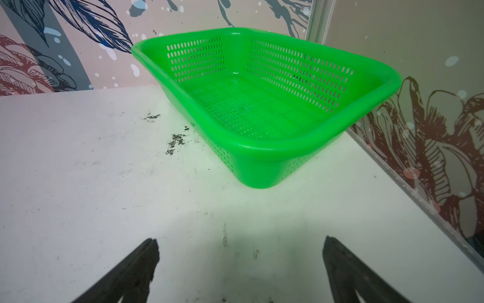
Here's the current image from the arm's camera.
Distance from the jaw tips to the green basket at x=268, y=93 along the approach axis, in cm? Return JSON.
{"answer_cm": 32.4}
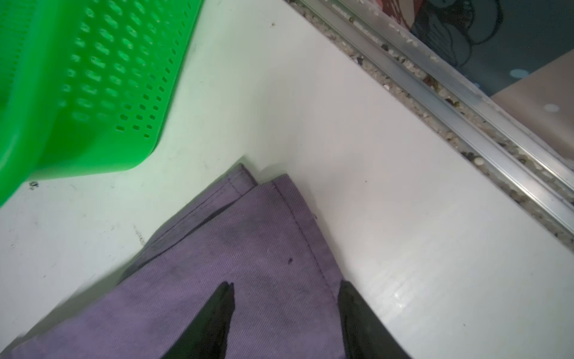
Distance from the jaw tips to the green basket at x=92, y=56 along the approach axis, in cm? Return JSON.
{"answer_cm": 5.7}
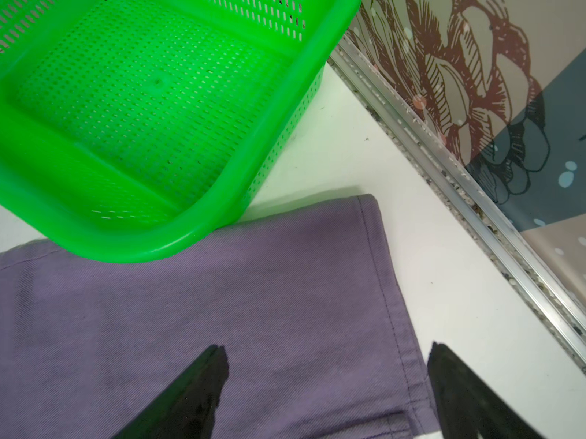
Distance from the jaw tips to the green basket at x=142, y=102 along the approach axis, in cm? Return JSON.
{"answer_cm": 21.4}
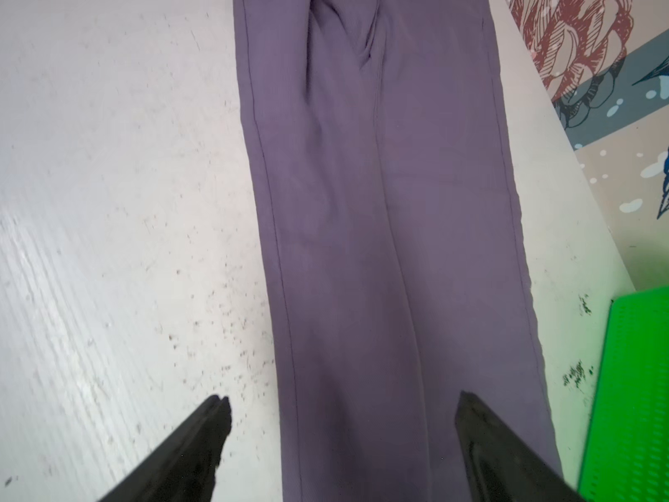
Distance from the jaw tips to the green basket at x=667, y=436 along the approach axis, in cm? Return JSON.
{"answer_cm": 11.0}
